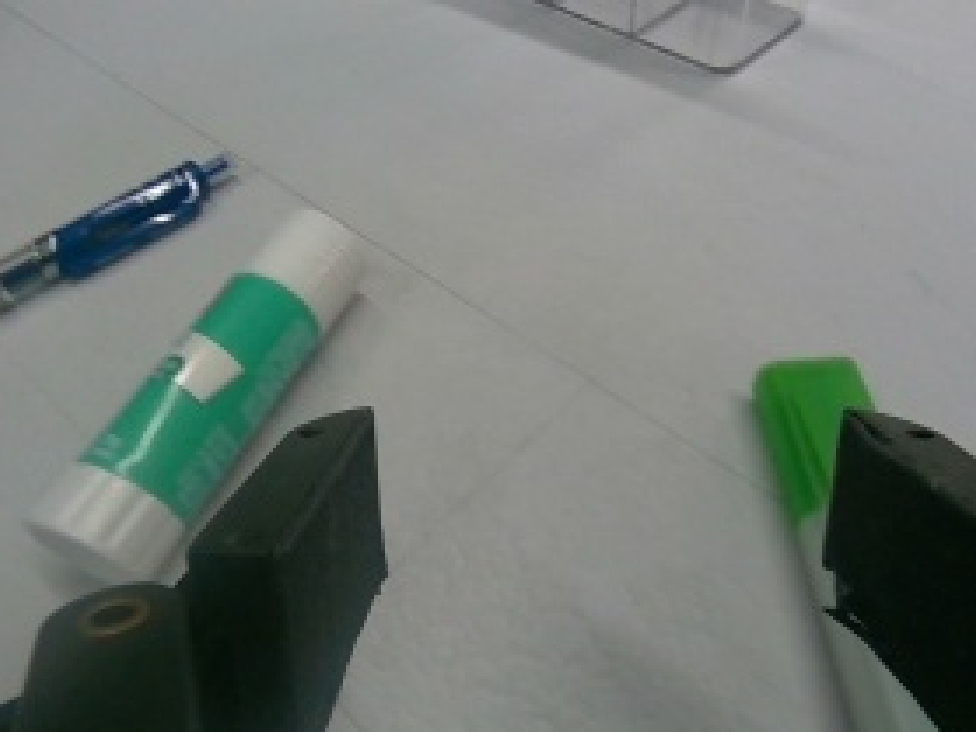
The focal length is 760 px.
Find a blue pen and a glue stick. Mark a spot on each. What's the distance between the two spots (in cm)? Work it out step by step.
Blue pen: at (148, 211), depth: about 22.3 cm
Glue stick: at (113, 516), depth: about 14.4 cm
Gap in the image plane: about 8.6 cm
Depth gap = 22.3 - 14.4 = 7.9 cm
Total distance = sqrt(gap in the image plane^2 + depth gap^2) = sqrt(8.6^2 + 7.9^2) = 11.7 cm
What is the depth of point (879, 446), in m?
0.087
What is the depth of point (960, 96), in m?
0.261
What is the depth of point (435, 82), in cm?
27.3
